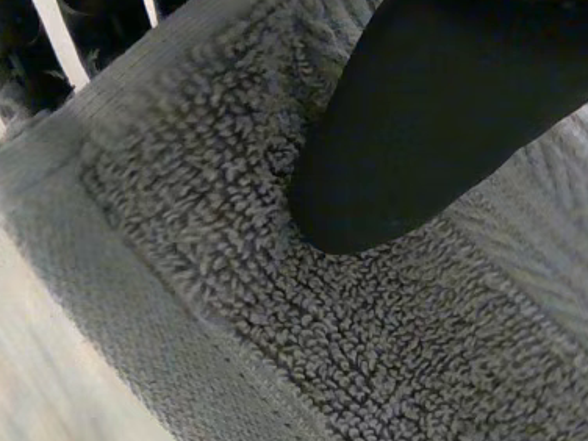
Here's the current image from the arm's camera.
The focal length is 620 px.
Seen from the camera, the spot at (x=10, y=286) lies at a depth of 54.3 centimeters.
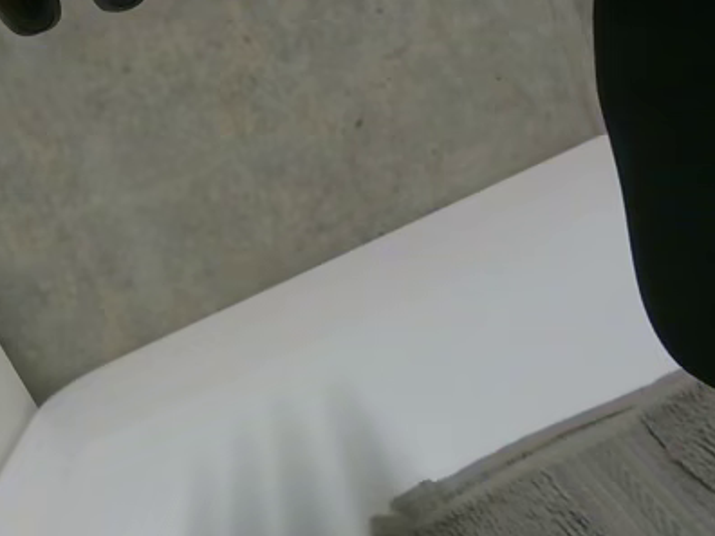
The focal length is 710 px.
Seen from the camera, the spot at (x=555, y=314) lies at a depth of 39.6 centimeters.
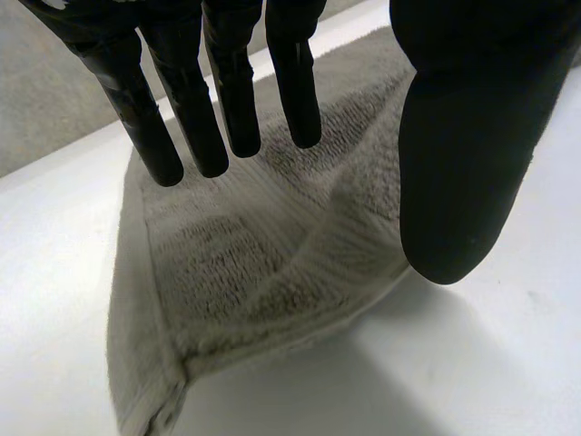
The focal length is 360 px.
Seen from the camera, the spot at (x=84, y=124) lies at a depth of 60.5 centimeters.
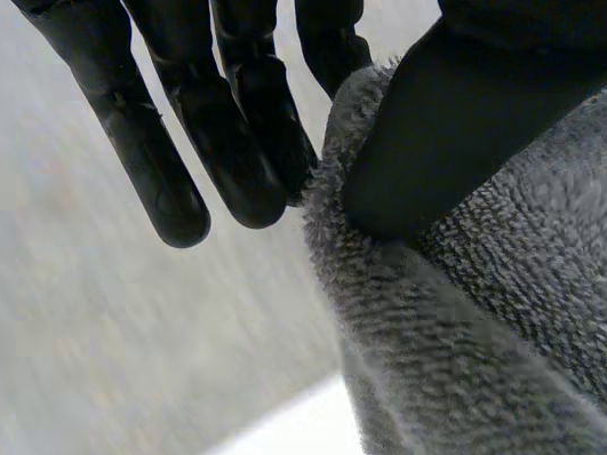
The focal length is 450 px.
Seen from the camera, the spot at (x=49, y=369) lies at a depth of 56.0 centimeters.
